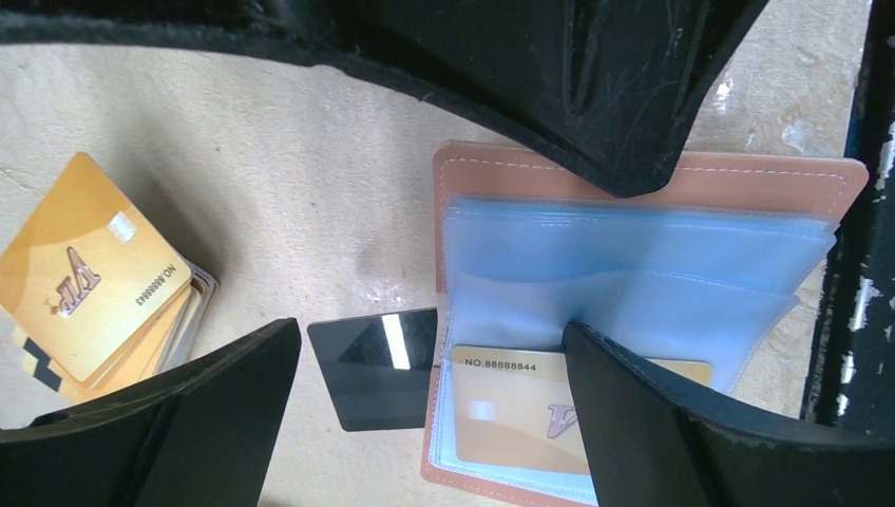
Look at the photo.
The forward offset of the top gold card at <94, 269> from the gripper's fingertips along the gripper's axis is 25 mm.
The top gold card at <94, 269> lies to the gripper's left.
